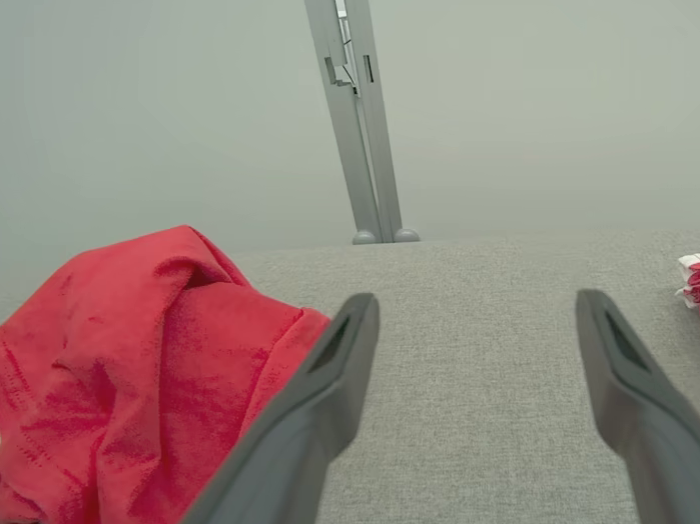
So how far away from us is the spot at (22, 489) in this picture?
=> 23.2cm
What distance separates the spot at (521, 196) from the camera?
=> 71.3cm
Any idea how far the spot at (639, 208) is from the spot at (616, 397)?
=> 71.8cm
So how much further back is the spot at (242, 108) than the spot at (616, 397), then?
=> 67.8cm
